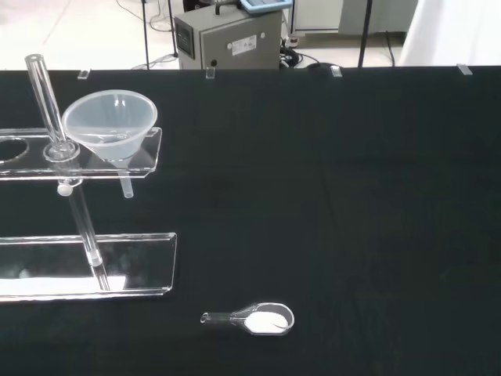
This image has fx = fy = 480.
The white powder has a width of 0.02 m.
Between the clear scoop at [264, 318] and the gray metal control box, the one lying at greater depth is the gray metal control box.
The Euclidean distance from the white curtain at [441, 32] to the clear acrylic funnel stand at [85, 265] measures 1.41 m.
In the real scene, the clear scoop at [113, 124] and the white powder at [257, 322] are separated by 0.27 m, point to point.
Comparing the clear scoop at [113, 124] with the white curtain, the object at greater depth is the white curtain.
